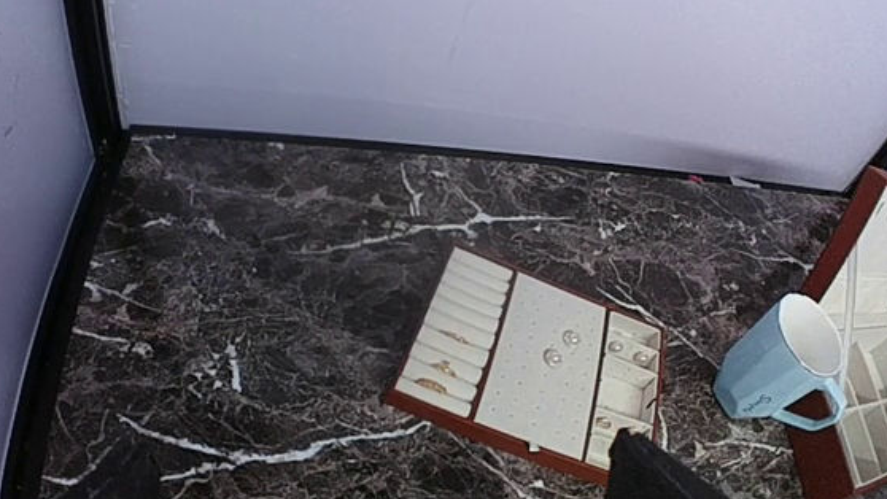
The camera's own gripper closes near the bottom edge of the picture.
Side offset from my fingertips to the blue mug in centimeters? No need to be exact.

32 cm to the right

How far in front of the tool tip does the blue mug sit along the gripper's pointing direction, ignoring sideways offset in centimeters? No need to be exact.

18 cm

